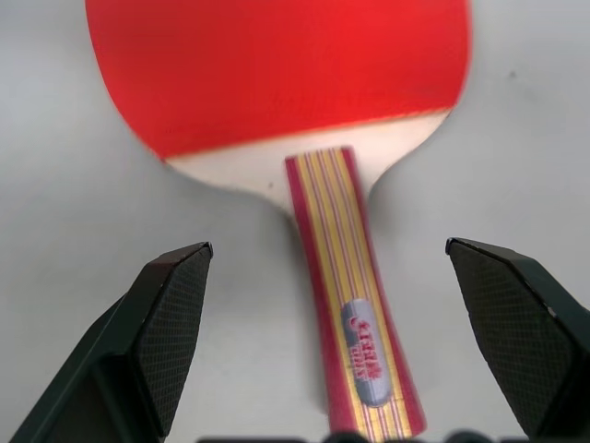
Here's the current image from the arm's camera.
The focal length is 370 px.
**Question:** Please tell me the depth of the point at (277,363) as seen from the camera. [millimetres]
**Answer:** It's roughly 137mm from the lens.

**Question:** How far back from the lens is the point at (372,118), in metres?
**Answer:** About 0.15m from the camera.

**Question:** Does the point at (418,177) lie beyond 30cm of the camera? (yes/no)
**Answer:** no

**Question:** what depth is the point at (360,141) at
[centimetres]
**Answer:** Somewhere near 15cm.

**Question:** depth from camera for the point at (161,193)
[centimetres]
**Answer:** It's about 14cm away.

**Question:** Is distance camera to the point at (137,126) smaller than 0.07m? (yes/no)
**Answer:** no

